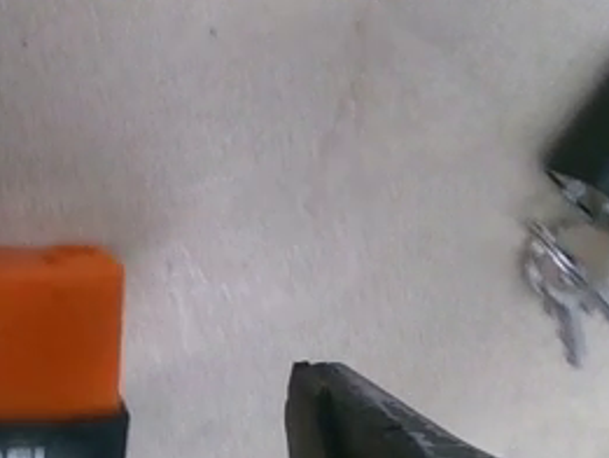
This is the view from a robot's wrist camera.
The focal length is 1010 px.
**Question:** depth of the surface at 344,386
Round it. Say it as you would aloud.
**Answer:** fourteen centimetres

**Question:** What's the depth to the surface at 131,253? Round it. Say it as you would aloud.
**Answer:** eighteen centimetres

**Question:** Has the surface at 453,377 got more than 30 centimetres of space between it and the camera? Write 1 for yes and 0 for no.
**Answer:** 0

